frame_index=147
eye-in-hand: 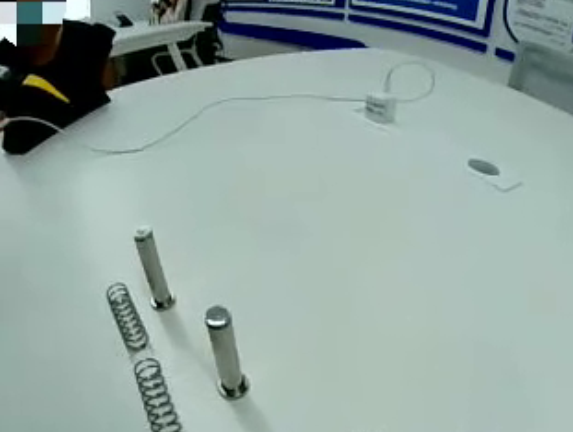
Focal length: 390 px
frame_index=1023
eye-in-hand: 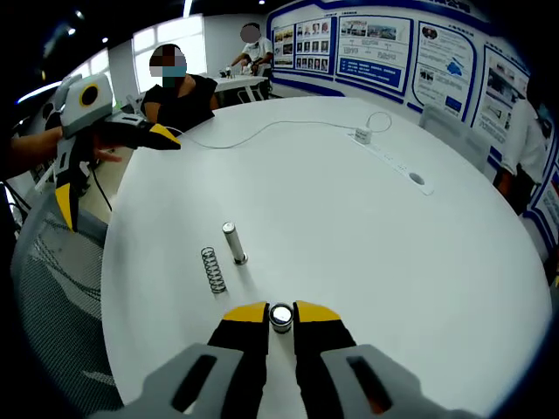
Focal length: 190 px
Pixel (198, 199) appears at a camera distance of 26.2 cm.
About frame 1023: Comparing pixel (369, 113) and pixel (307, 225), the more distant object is pixel (369, 113).
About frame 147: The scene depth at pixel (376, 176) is 38.8 cm.
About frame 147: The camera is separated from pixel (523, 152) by 47.9 cm.
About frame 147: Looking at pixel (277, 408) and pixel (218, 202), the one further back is pixel (218, 202).
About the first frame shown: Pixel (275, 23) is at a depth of 352.3 cm.
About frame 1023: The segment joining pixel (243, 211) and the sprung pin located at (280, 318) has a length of 16.5 cm.
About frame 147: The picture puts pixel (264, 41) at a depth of 378.8 cm.
